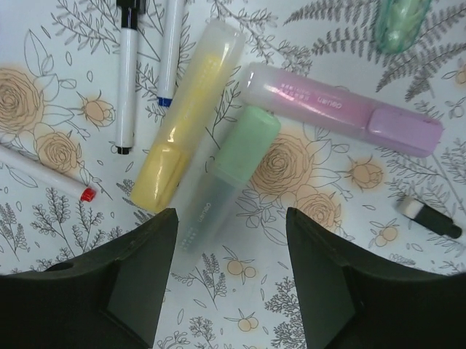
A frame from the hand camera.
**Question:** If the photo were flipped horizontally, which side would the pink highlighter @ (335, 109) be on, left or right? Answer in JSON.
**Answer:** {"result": "left"}

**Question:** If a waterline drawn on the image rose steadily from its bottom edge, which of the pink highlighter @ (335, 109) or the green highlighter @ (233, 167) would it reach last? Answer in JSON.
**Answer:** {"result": "the pink highlighter"}

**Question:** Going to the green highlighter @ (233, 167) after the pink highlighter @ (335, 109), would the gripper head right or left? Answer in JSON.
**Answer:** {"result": "left"}

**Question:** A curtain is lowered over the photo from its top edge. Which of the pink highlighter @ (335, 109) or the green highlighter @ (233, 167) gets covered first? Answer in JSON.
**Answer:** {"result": "the pink highlighter"}

